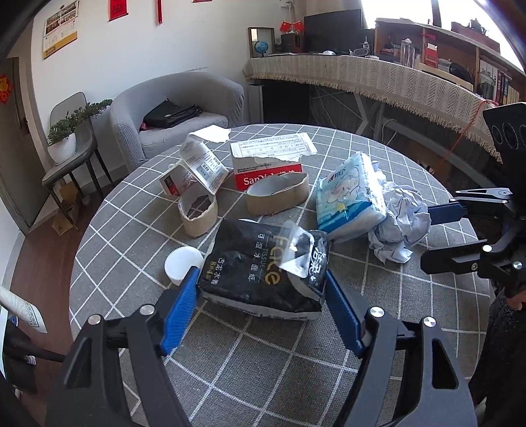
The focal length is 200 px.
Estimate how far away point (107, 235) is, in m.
0.170
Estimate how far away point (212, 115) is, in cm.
101.9
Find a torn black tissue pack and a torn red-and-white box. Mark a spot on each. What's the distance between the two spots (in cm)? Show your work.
Torn black tissue pack: pixel (263, 269), depth ≈ 10.7 cm
Torn red-and-white box: pixel (266, 170), depth ≈ 21.1 cm
Gap in the image plane ≈ 7.8 cm
Depth gap = 21.1 - 10.7 = 10.4 cm
Distance = sqrt(gap in the image plane^2 + depth gap^2) = sqrt(7.8^2 + 10.4^2) = 13.0 cm
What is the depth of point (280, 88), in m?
1.314
